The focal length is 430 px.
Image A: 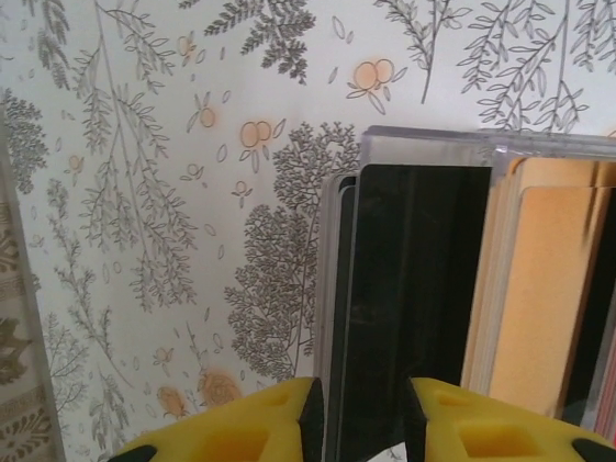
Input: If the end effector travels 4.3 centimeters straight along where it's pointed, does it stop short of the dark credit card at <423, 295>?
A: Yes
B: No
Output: B
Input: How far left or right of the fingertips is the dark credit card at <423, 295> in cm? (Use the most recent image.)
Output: right by 1.6 centimeters
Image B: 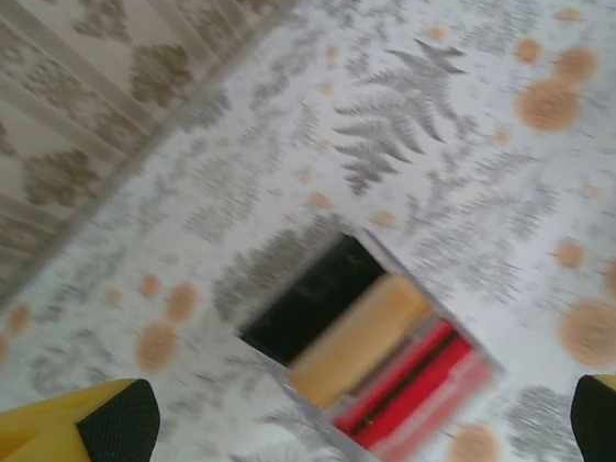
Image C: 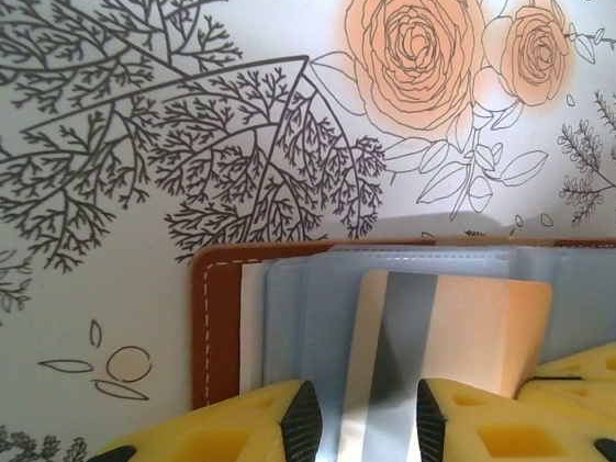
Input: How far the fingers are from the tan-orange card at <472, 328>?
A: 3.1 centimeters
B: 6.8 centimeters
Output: A
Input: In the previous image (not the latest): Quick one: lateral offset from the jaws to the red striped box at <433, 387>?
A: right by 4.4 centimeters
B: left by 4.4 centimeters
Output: A
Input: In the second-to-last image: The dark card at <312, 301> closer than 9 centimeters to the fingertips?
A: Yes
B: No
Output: B
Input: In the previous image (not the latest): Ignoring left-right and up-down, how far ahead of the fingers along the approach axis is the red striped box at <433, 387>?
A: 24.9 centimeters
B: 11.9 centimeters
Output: B
